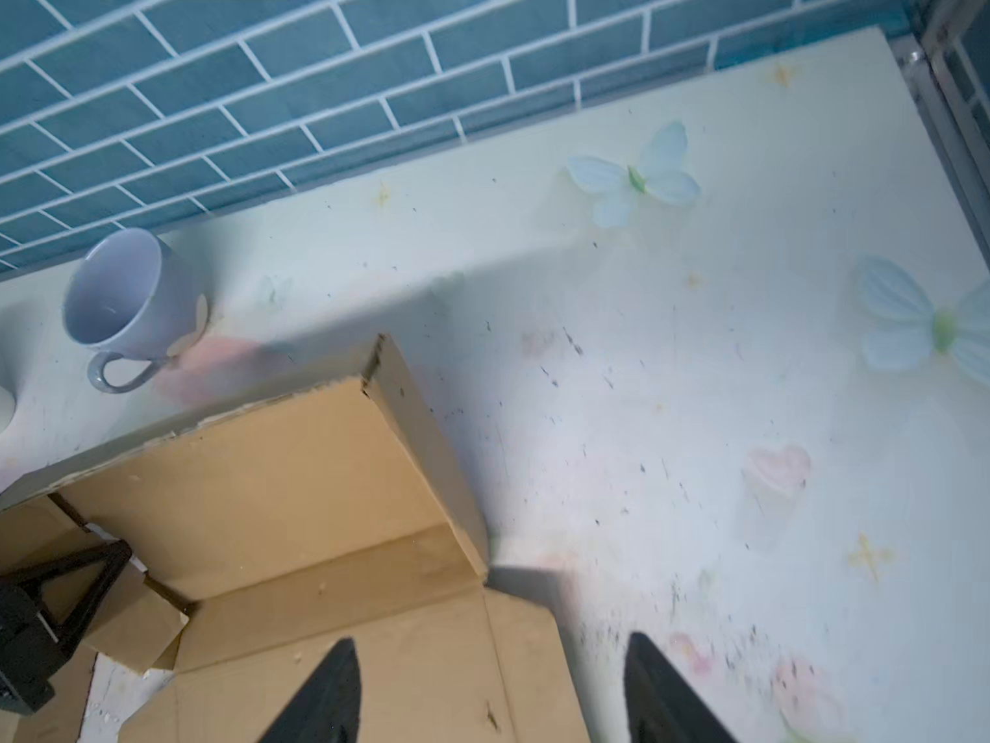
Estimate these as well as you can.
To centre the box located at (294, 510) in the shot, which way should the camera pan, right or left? left
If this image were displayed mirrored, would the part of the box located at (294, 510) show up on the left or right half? right
